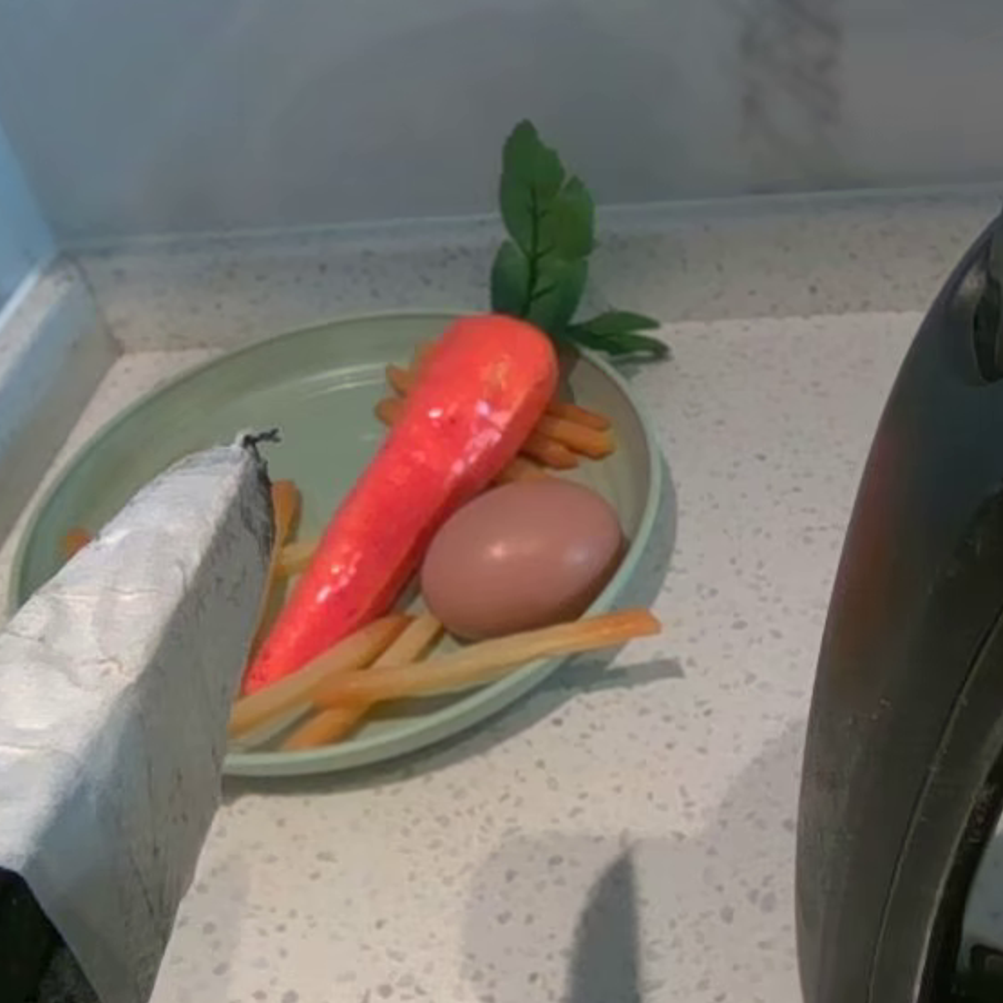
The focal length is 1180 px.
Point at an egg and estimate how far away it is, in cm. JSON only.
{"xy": [524, 551], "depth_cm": 32.4}
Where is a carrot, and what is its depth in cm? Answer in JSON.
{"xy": [493, 373], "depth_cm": 36.7}
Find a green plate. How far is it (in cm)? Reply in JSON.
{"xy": [299, 382], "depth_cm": 43.2}
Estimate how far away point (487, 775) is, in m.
0.32
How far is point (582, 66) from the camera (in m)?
0.41
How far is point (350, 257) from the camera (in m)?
0.45
